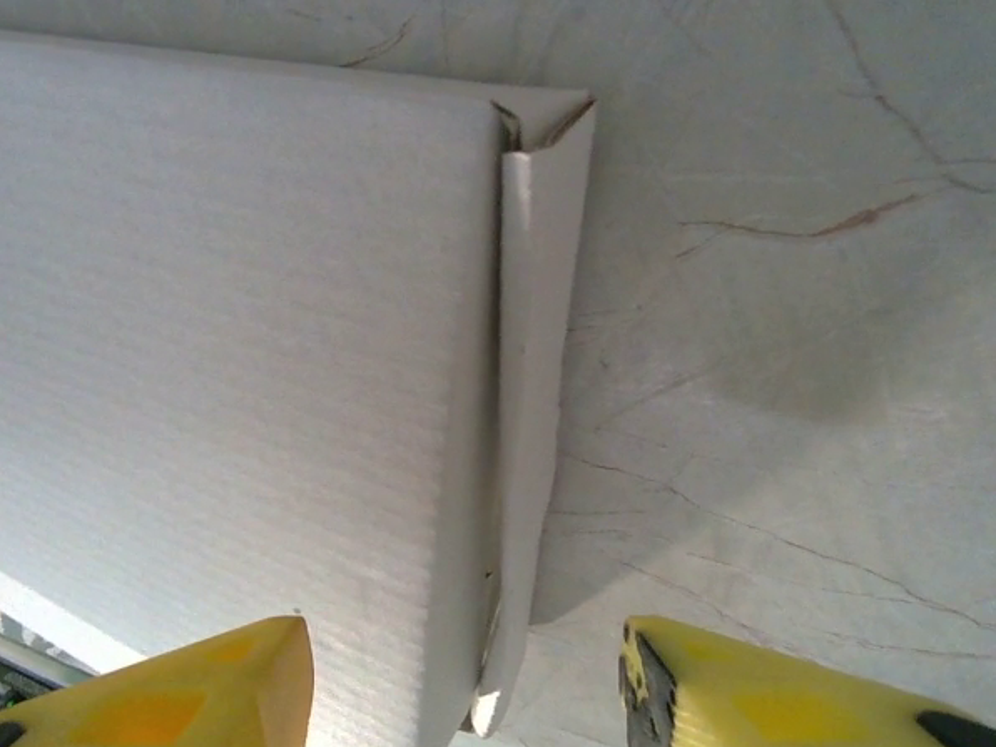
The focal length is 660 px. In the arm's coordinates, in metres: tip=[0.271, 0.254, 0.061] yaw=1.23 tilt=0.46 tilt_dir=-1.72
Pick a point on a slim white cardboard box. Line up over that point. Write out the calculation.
Slim white cardboard box: pixel (251, 299)
Spot straight below the gripper: (571, 459)
Offset right in the image ≈ -0.039 m
Offset up in the image ≈ 0.042 m
Image right, in the arm's axes = (cos(yaw), sin(yaw)) = (cos(1.23), sin(1.23)) = (0.334, 0.942)
Image up, in the arm's axes = (-sin(yaw), cos(yaw)) = (-0.942, 0.334)
Move = offset right × image right + offset up × image up = -0.039 × (0.334, 0.942) + 0.042 × (-0.942, 0.334) = (-0.053, -0.023) m
Goal = tip + move = (0.271, 0.254) + (-0.053, -0.023) = (0.218, 0.231) m
Distance to move = √((-0.053)² + (-0.023)²) = 0.058 m
Lined up to begin with (within 0.02 m)? 0.058 ≥ 0.02, so no
